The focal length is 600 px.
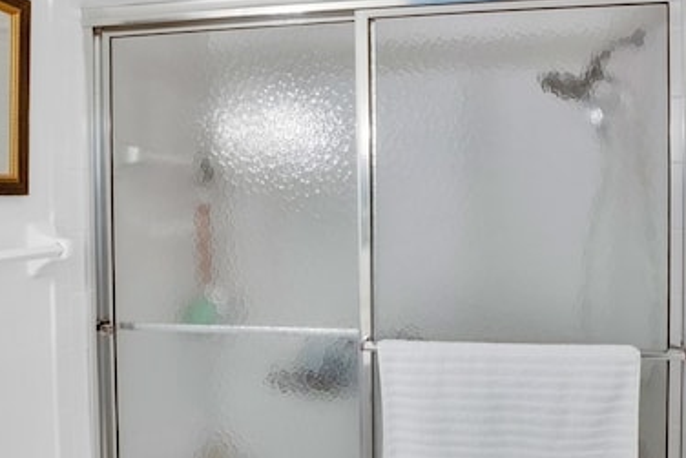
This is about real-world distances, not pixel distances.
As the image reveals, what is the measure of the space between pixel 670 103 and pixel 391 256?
2.13 feet

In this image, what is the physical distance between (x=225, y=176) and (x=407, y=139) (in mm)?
433

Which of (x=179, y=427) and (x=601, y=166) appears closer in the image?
(x=601, y=166)

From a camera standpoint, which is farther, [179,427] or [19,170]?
[179,427]

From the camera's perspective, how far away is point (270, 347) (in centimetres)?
140

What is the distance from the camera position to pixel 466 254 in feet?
4.16

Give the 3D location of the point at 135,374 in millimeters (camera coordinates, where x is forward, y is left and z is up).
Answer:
(1504, 504, -356)

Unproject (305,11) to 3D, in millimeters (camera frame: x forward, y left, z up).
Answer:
(1313, 81, 481)

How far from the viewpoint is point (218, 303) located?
1419 millimetres

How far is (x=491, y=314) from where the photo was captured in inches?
49.8

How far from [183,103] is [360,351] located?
708mm

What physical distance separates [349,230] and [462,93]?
38 cm

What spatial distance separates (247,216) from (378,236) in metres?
0.31

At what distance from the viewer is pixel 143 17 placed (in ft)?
4.58

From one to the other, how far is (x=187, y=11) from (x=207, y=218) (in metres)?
0.47

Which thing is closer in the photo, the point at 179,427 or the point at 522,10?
the point at 522,10

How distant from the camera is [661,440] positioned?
123cm

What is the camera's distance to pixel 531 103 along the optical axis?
1225 mm

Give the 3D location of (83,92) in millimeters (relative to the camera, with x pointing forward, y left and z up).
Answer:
(1445, 618, 328)

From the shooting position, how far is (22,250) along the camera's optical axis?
1.18 meters

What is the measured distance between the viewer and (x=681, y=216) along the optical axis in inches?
46.5
